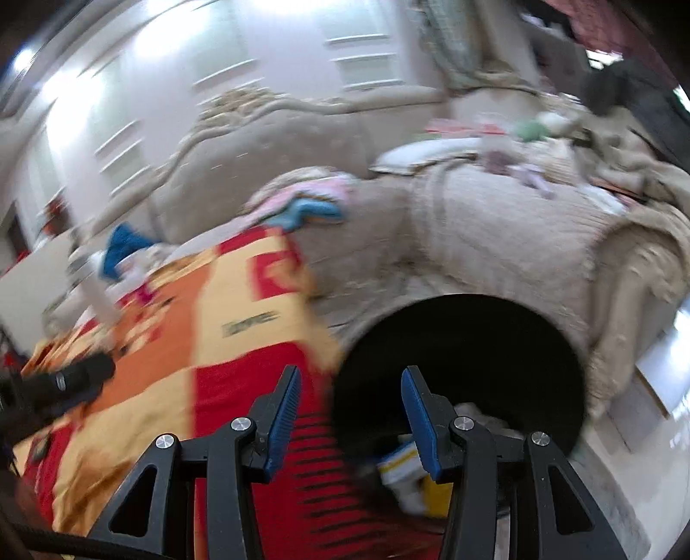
How far is the spot at pixel <227, 299> from where the picture was taken, in mm? Roughly is fine. Digits only.
Answer: 319
What depth would a depth sensor at the camera report for the spot at pixel <233, 122>, in mm? Roughly is fine. Digits only.
Answer: 1321
Not the pixel distance, the real one: how far is the spot at pixel <227, 299> from the spot at pixel <273, 437>, in mm? Roughly is fine. Digits only.
Answer: 283
Is the spot at pixel <368, 366> set back farther from the camera than the spot at pixel <273, 437>? (Y/N)
Answer: Y
